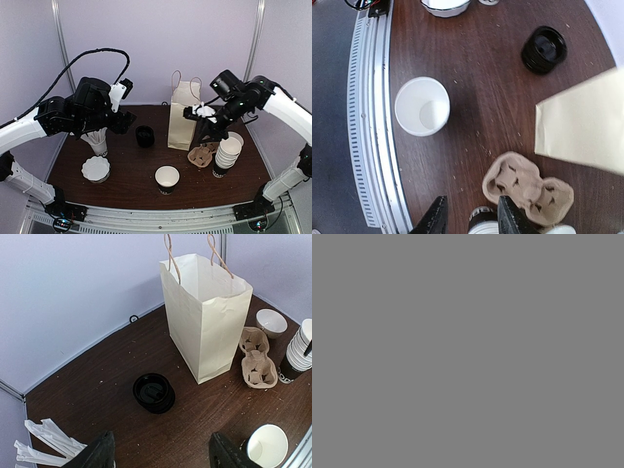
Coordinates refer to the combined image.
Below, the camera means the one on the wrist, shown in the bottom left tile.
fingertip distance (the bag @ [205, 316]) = 214 mm.
